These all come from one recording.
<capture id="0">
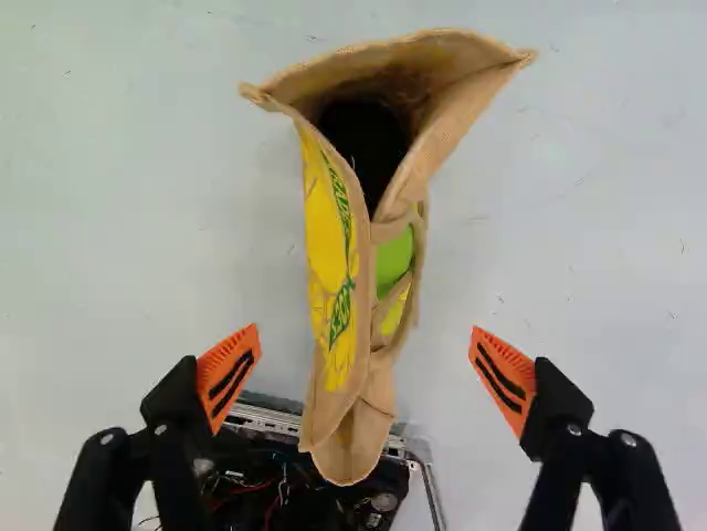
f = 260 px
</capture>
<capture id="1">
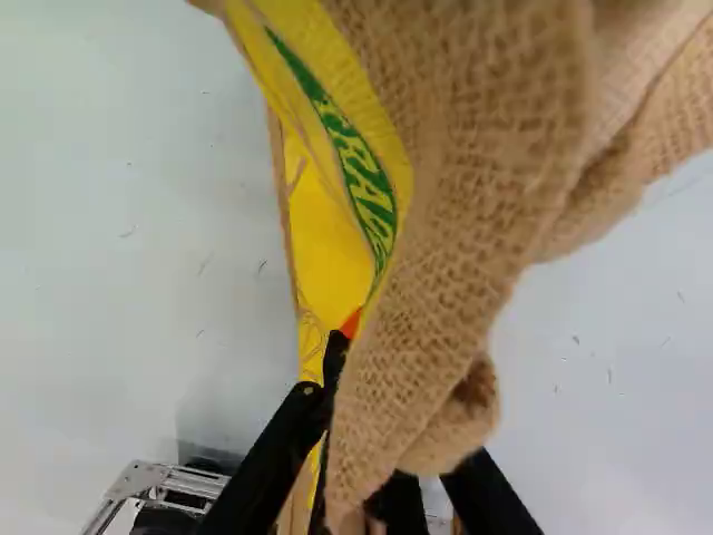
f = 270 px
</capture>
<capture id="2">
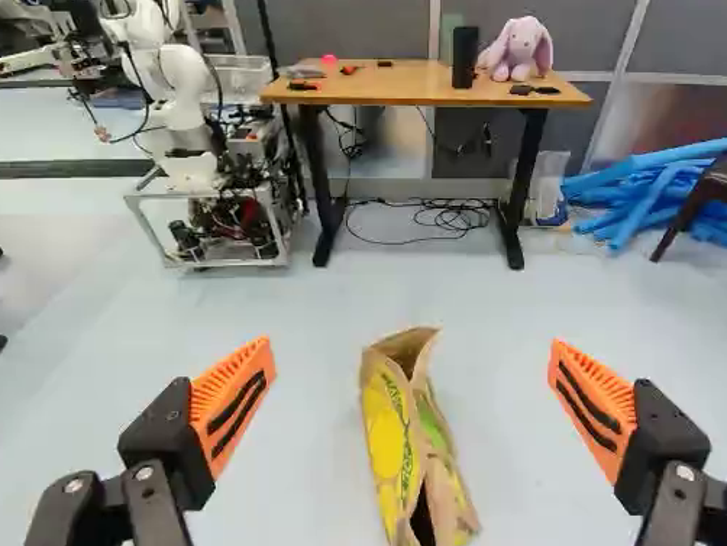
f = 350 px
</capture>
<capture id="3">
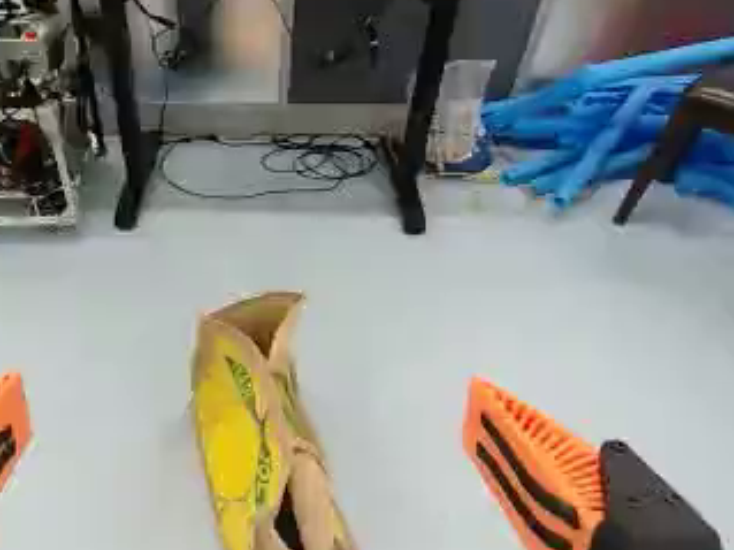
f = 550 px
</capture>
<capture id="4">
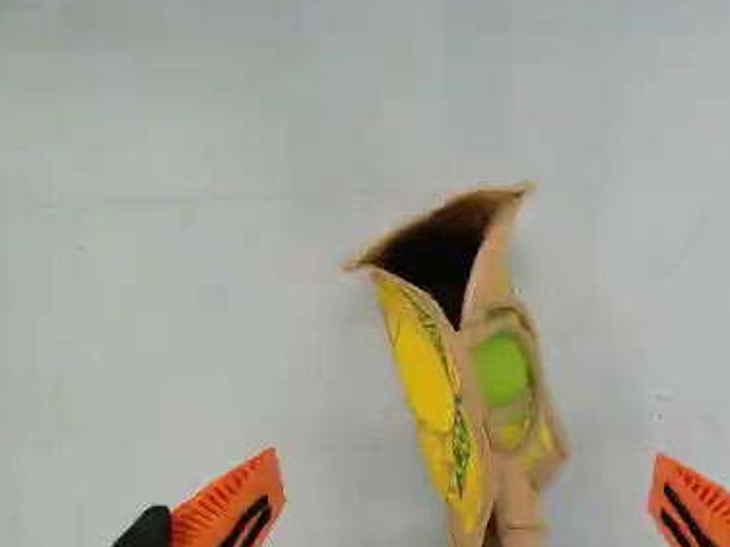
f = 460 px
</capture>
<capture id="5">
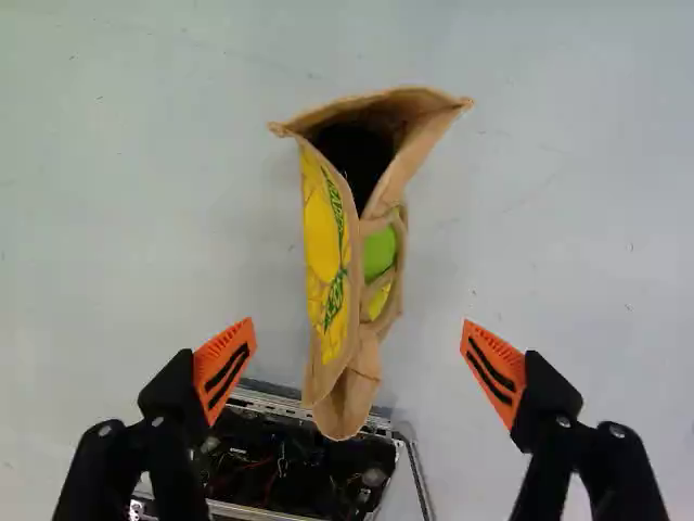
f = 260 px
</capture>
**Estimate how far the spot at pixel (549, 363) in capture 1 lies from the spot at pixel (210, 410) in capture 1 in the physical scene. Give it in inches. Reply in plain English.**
The spot at pixel (210, 410) in capture 1 and the spot at pixel (549, 363) in capture 1 are 21.8 in apart.

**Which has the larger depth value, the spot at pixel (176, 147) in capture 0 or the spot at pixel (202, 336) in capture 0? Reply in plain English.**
Between the spot at pixel (176, 147) in capture 0 and the spot at pixel (202, 336) in capture 0, the greater distance from the camera belongs to the spot at pixel (202, 336) in capture 0.

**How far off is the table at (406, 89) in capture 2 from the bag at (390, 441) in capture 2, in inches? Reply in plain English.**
The actual distance between the bag at (390, 441) in capture 2 and the table at (406, 89) in capture 2 is close to 42.7 in.

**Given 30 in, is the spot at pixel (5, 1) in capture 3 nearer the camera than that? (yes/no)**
no

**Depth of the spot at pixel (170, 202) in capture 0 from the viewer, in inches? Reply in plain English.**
The spot at pixel (170, 202) in capture 0 appears at a camera distance of 20.1 in.

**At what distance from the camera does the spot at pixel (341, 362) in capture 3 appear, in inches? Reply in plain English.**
Along the camera's viewing axis, the spot at pixel (341, 362) in capture 3 is 51.2 in out.

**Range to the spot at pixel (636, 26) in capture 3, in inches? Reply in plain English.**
The depth of the spot at pixel (636, 26) in capture 3 is 80.2 in.

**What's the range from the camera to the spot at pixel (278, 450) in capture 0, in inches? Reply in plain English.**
Measured from the camera, the spot at pixel (278, 450) in capture 0 is 21.6 in away.

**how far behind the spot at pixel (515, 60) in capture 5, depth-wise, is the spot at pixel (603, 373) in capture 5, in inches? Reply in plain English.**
The front-to-back separation from the spot at pixel (515, 60) in capture 5 back to the spot at pixel (603, 373) in capture 5 is 7.8 in.

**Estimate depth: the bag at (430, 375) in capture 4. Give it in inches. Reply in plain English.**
Along the camera's viewing axis, the bag at (430, 375) in capture 4 is 23.8 in out.

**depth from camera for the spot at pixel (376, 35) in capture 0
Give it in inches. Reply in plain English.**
The picture puts the spot at pixel (376, 35) in capture 0 at a depth of 17.1 in.

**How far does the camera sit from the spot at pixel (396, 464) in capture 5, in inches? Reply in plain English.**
Along the camera's viewing axis, the spot at pixel (396, 464) in capture 5 is 24.6 in out.

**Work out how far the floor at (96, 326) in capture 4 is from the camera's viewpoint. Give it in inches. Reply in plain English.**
The floor at (96, 326) in capture 4 is at a depth of 35.7 in.

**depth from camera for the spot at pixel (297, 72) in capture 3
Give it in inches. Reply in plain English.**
The spot at pixel (297, 72) in capture 3 appears at a camera distance of 76.8 in.

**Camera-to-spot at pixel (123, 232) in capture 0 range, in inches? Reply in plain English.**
The z-distance from the camera to the spot at pixel (123, 232) in capture 0 is 20.7 in.

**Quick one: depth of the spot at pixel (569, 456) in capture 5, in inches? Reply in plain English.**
From where the picture was taken, the spot at pixel (569, 456) in capture 5 is about 3.7 in away.

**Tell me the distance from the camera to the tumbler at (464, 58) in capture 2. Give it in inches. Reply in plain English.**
Along the camera's viewing axis, the tumbler at (464, 58) in capture 2 is 43.3 in out.

